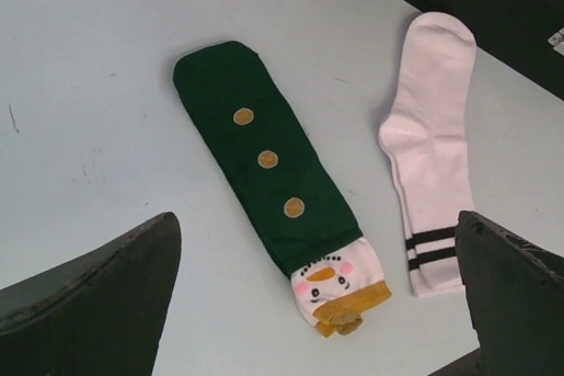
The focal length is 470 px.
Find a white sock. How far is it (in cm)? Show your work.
Pixel: (421, 135)
Endpoints: (424, 291), (428, 13)
Span in the image = √((428 − 424)² + (291 − 13)²) = 278 px
True span ≈ 28.4 cm
Distance = focal length × true span / span in the image = 470 × 28.4 / 278 = 48.0 cm
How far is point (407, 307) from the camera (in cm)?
41.3
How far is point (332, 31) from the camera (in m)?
0.476
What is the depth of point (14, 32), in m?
0.391
